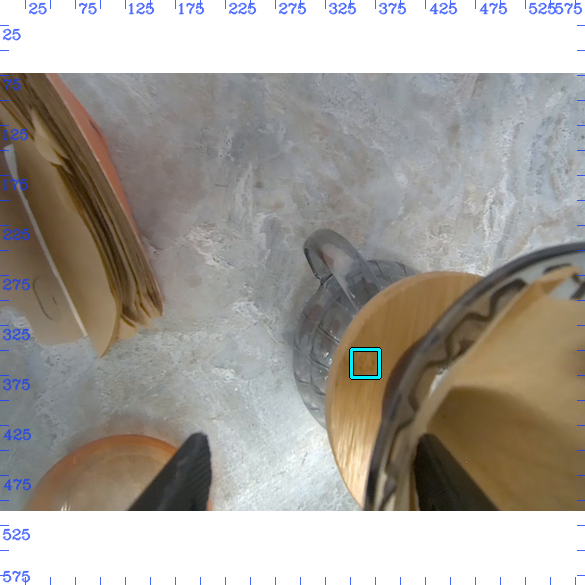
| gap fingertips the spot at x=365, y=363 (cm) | 4.5 |
